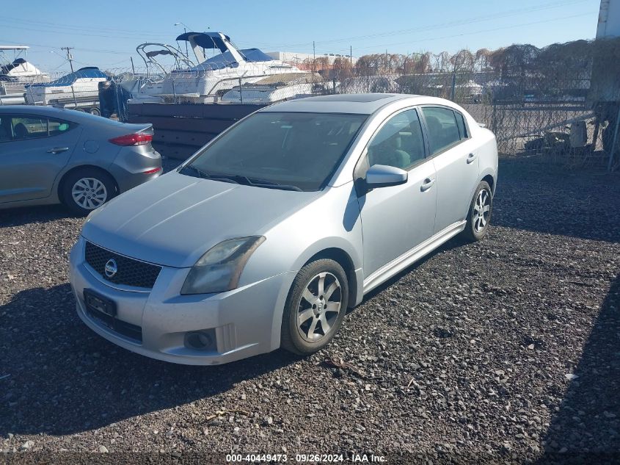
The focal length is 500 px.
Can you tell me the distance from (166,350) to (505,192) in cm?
680

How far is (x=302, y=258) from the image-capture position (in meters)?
3.29

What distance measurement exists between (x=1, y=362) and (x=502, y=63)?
10238 millimetres

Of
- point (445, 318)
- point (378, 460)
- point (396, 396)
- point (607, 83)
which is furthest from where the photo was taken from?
point (607, 83)

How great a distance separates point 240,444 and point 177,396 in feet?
2.04

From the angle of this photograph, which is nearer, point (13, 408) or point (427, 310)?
point (13, 408)

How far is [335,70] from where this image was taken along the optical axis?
15320mm

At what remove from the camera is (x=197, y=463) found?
8.75 feet

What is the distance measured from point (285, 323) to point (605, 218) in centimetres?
545

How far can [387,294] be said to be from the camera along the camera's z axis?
15.0ft

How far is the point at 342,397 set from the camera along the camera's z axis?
3.17m

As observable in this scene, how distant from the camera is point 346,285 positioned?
3723mm

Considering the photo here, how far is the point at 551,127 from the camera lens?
9.95 metres

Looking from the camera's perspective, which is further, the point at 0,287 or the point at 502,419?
the point at 0,287

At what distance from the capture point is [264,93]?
17562 mm

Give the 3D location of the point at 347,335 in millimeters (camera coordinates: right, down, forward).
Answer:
(292, 802, 3916)

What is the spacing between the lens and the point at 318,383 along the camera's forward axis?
10.9 feet

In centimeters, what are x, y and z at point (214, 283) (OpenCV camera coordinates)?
(-58, 31, 305)

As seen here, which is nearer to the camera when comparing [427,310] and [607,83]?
[427,310]

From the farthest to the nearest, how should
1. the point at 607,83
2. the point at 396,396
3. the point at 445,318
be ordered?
the point at 607,83
the point at 445,318
the point at 396,396

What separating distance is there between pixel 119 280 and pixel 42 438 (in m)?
0.99

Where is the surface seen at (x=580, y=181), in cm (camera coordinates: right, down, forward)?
(480, -90, 893)

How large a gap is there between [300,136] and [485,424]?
2.67m
